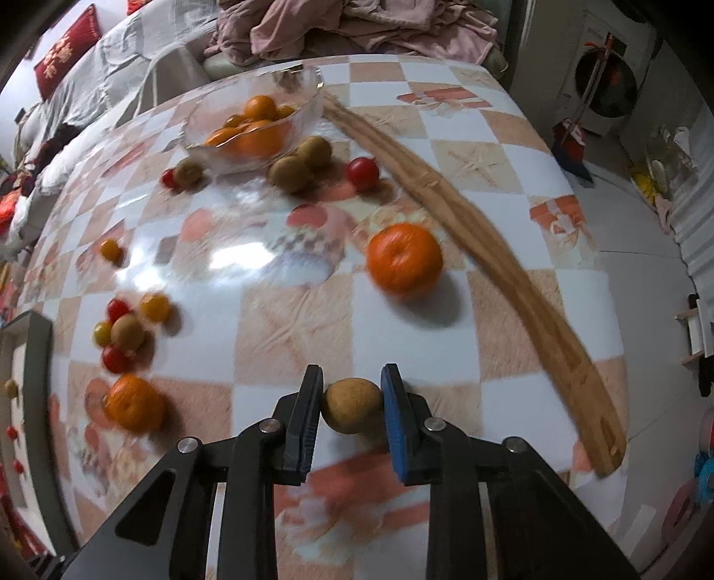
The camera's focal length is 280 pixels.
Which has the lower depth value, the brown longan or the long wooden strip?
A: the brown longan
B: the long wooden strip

A

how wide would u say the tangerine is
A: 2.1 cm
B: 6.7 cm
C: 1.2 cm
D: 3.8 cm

D

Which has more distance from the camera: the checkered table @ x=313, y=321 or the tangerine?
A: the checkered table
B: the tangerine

A

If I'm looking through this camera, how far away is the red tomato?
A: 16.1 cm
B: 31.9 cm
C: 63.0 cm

A

